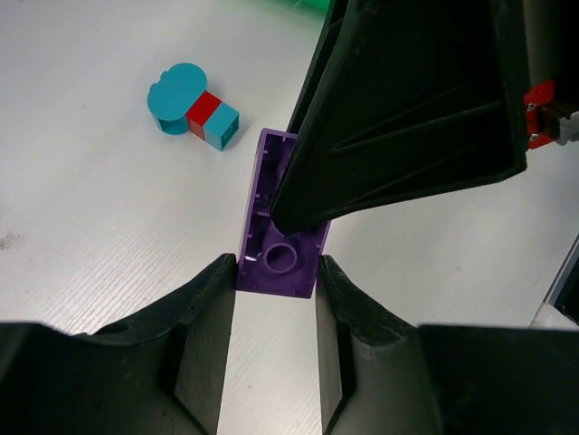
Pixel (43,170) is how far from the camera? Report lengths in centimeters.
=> Depth: 31.7 cm.
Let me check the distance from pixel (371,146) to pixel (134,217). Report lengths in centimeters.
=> Around 26.7 cm.
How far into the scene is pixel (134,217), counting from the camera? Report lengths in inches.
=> The camera is 12.6 in from pixel (134,217).
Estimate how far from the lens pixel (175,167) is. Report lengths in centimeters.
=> Its depth is about 33.5 cm.
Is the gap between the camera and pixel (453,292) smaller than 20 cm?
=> No
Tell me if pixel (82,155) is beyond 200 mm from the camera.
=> Yes
